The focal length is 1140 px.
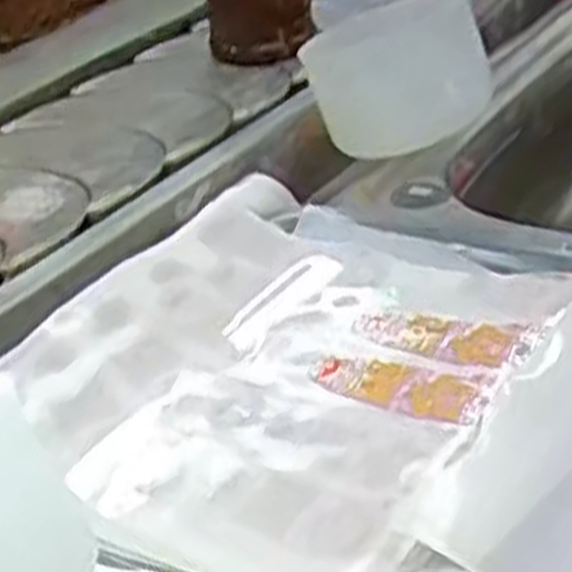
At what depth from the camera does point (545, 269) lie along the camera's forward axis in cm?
64.9

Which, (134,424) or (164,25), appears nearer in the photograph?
(134,424)

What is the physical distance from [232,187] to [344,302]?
16.1cm

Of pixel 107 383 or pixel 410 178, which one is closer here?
pixel 107 383

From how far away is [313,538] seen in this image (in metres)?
0.49

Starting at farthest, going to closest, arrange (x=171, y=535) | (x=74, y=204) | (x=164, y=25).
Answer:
(x=164, y=25) → (x=74, y=204) → (x=171, y=535)

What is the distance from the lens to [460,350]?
596 millimetres

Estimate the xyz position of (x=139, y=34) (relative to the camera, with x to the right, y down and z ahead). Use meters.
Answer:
(-0.138, -0.238, 1.086)

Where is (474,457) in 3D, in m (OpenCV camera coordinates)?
(0.081, 0.073, 0.486)

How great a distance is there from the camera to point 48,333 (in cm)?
60.7

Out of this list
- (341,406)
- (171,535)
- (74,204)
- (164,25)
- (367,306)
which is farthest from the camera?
(164,25)

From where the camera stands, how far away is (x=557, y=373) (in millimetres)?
524

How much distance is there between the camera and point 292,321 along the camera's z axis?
0.64 m

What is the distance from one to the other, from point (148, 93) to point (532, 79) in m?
0.41

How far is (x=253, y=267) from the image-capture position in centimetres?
69.9

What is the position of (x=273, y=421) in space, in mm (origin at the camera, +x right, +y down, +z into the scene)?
(-6, 67, 566)

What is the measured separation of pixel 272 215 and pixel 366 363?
188 mm

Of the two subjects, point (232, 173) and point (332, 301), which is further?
point (232, 173)

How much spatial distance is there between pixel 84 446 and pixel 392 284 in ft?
0.70

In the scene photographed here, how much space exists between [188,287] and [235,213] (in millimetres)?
90

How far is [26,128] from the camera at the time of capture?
919 millimetres

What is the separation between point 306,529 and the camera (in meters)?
0.50

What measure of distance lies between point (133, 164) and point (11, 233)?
4.31 inches
